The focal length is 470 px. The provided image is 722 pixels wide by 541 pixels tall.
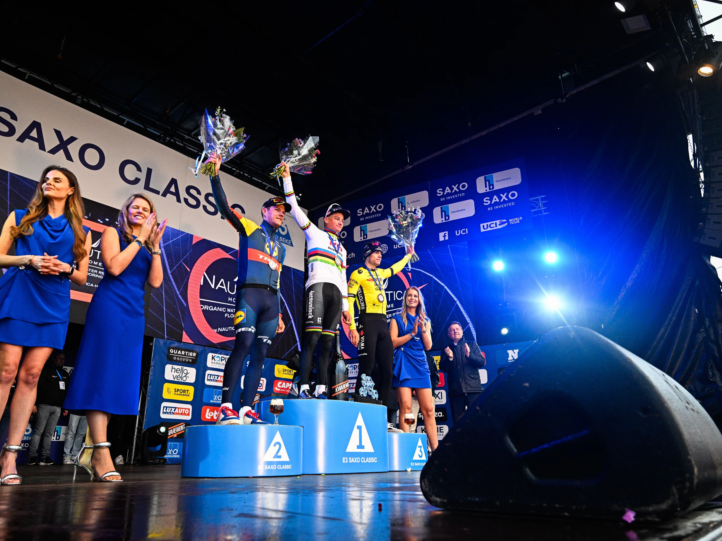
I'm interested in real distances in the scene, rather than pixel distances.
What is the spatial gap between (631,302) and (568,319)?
5.57 feet

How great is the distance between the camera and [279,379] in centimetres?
951

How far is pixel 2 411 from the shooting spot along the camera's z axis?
211 centimetres

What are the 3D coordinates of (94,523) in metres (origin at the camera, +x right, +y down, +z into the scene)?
(-0.56, 0.53, 0.97)

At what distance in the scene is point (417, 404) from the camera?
850cm

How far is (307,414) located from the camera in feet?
10.9

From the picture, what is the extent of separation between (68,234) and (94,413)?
1002mm

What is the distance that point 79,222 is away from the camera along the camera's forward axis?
8.77 ft

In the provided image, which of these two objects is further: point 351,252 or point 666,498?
point 351,252

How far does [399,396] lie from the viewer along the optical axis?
5235mm

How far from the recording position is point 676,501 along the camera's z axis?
84 centimetres

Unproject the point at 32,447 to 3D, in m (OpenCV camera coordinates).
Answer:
(-5.03, 2.71, 6.98)

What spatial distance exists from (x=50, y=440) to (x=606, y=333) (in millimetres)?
8251

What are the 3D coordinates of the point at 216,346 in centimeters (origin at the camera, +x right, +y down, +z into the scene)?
(-270, 141, 862)

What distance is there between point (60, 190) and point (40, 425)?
241 inches

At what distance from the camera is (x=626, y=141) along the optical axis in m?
6.82

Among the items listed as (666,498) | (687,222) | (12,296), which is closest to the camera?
(666,498)

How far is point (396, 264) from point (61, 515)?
15.7 feet

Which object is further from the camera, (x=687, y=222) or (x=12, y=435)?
(x=687, y=222)

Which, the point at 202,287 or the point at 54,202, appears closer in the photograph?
the point at 54,202

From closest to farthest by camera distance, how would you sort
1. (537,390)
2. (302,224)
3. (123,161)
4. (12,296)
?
1. (537,390)
2. (12,296)
3. (302,224)
4. (123,161)

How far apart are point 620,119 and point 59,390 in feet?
31.1

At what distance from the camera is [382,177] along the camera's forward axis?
10.8 m
